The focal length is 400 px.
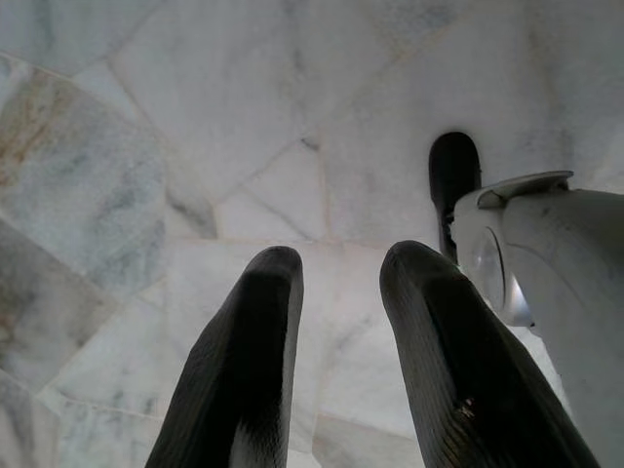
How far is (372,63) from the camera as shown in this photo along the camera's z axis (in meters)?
0.610

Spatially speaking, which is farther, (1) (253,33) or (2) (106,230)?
(2) (106,230)

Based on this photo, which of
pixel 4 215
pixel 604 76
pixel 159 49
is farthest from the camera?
pixel 4 215

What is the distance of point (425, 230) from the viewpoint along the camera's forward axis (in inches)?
24.92

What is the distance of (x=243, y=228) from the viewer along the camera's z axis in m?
0.691

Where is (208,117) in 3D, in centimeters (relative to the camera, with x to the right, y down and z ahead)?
(-18.0, -19.3, 66.6)

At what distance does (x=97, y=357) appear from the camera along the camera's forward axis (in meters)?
0.831

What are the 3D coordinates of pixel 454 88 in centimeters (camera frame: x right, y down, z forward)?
(20.9, -21.7, 59.6)

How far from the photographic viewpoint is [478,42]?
0.580 m

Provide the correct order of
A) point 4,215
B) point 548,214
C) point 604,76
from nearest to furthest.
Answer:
point 548,214 → point 604,76 → point 4,215

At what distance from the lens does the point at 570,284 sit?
6.22 inches

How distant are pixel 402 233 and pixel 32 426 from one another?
3.082ft

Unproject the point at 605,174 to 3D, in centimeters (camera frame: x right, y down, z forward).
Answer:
(42.4, -8.6, 57.8)

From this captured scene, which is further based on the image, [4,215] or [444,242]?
[4,215]

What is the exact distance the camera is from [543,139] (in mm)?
584

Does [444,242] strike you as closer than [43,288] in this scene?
Yes

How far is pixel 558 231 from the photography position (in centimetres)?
17.7

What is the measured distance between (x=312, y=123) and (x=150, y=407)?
662mm

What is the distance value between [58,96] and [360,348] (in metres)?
0.706

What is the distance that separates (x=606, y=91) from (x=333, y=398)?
0.646 metres

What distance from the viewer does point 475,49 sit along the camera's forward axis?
1.911ft

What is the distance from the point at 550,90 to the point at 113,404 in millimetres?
999

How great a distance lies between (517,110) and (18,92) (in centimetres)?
86.8
